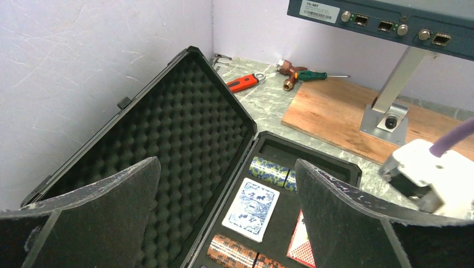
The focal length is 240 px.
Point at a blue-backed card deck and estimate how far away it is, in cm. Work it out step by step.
Pixel: (254, 203)
Endpoints: (240, 234), (262, 185)
Span in the image = sqrt((262 - 240)**2 + (234 - 185)**2) = 54 px
Actual span ~ 8.9 cm
Depth = focal length * actual span / span in the image = 240 * 8.9 / 54 = 39.6 cm
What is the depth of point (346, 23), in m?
0.313
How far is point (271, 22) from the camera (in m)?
0.638
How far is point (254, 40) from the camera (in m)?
0.692
